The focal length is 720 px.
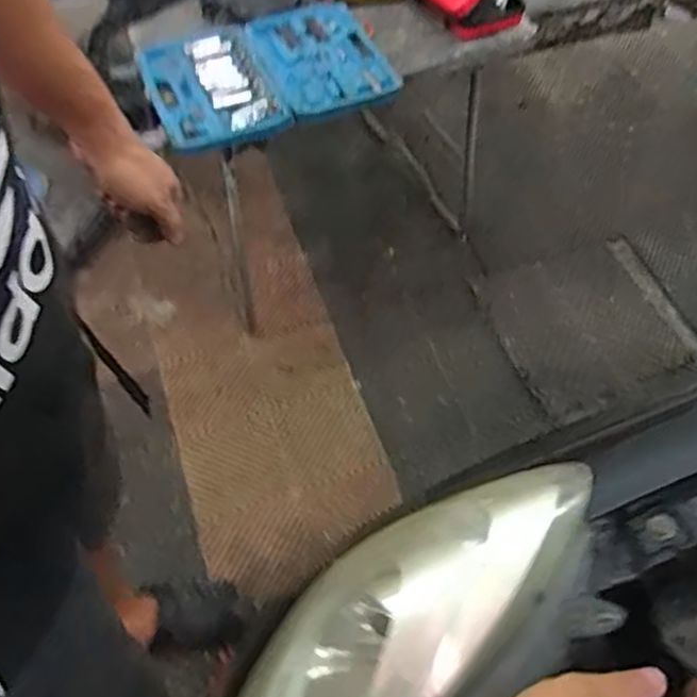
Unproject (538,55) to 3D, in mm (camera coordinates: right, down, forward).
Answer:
(609, -933, 2265)

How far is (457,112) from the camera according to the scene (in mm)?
2063

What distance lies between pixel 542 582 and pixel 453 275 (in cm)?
134.5

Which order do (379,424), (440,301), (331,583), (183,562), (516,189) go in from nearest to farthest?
1. (331,583)
2. (183,562)
3. (379,424)
4. (440,301)
5. (516,189)

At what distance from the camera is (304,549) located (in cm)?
141.6

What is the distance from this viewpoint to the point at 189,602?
4.406ft

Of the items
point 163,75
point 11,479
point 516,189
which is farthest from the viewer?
point 516,189

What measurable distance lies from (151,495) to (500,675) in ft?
3.717

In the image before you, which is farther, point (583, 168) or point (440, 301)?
point (583, 168)

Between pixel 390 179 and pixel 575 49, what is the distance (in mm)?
852

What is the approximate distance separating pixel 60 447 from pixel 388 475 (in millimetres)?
976

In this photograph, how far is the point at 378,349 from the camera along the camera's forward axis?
170.8 centimetres

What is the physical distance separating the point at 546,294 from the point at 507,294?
0.344 ft

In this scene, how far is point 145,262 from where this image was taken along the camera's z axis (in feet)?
5.882

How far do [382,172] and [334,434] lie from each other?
823mm

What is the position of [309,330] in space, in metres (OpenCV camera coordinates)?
(-0.092, -0.043, 1.745)

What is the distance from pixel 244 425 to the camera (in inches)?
63.27

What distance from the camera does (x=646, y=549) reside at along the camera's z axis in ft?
1.682

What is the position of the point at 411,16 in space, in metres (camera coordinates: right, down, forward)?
(0.118, -0.617, 1.337)

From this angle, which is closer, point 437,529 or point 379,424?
point 437,529

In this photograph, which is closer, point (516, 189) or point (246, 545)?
point (246, 545)

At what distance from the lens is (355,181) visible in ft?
6.648

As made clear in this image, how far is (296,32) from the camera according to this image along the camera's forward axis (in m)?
1.311
